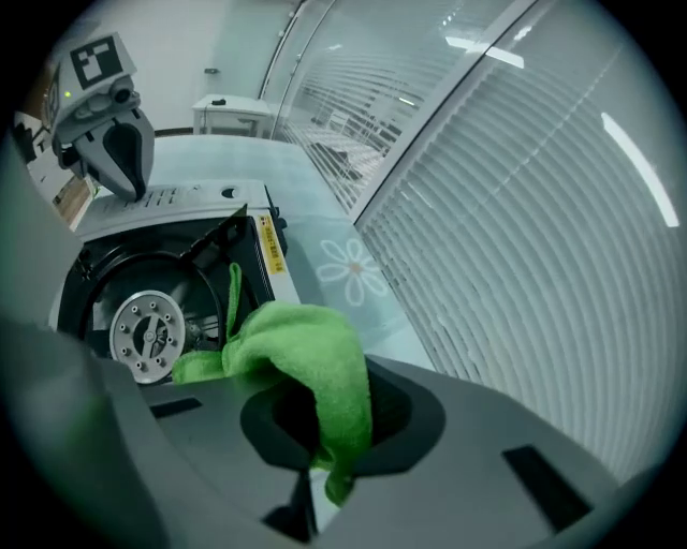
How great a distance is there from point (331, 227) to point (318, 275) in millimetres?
129

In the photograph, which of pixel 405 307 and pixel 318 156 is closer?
pixel 405 307

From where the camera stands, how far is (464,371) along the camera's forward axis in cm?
23.6

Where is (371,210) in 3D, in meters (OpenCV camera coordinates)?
(0.061, -0.151, 0.364)

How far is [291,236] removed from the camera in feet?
0.923

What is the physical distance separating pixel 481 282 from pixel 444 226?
0.111m

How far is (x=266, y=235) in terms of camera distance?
0.159 meters

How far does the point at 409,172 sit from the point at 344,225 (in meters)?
0.183

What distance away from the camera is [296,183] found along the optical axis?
379 millimetres

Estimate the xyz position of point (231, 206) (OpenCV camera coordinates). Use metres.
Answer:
(-0.129, -0.077, 0.153)

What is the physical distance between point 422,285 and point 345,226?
213 mm

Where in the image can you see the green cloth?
(311,365)

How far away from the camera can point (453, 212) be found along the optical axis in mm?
232

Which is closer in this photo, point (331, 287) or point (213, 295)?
point (213, 295)

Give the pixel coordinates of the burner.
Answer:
[148,337]

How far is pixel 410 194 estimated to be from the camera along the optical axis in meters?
0.292

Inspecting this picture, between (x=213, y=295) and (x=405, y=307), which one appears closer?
(x=213, y=295)

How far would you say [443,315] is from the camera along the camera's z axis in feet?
0.884

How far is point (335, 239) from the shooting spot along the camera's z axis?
329 millimetres
